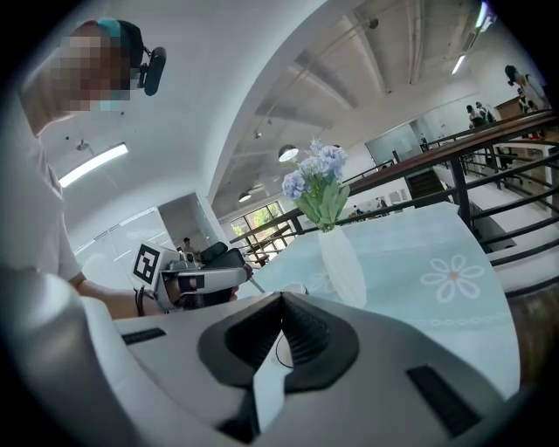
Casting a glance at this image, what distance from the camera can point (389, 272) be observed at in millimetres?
306

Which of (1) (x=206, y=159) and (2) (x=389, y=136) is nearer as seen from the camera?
(1) (x=206, y=159)

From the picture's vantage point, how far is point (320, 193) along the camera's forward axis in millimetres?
210

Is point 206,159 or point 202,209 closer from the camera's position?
point 206,159

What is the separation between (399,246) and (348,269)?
0.309 m

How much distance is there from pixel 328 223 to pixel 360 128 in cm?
620.1

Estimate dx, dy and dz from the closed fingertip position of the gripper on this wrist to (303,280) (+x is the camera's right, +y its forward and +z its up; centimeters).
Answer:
(9.4, 39.6, -17.6)

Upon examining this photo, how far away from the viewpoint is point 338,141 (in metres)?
5.001

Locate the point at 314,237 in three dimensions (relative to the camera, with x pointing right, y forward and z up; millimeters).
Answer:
(237, 949, -97)

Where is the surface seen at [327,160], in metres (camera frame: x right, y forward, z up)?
(0.078, 0.208, 0.110)

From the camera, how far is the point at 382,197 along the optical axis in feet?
15.306

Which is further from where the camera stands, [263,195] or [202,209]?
[263,195]

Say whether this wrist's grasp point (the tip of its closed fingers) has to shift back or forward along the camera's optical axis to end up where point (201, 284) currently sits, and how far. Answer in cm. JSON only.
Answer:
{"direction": "forward", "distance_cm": 6.3}

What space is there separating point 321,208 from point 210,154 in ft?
7.966

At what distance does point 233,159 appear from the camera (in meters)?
3.570

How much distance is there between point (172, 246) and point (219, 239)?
3.310ft

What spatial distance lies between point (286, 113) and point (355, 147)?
3.573 m

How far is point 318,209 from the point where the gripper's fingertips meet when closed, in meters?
0.152

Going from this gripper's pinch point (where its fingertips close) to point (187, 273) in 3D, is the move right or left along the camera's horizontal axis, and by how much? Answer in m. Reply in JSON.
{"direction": "left", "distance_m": 0.136}

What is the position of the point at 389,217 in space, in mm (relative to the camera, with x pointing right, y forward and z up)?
(564, 583, 32)

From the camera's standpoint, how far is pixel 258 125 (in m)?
2.911

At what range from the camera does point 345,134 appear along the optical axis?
4.554 metres

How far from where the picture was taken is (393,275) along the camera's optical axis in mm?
288

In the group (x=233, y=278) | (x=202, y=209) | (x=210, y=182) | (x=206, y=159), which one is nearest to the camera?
(x=233, y=278)

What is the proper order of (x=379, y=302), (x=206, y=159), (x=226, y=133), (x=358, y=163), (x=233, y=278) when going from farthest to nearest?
(x=358, y=163) > (x=206, y=159) > (x=226, y=133) > (x=379, y=302) > (x=233, y=278)

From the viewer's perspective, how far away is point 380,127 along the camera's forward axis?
3635 millimetres

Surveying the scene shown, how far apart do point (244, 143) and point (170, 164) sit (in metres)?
1.965
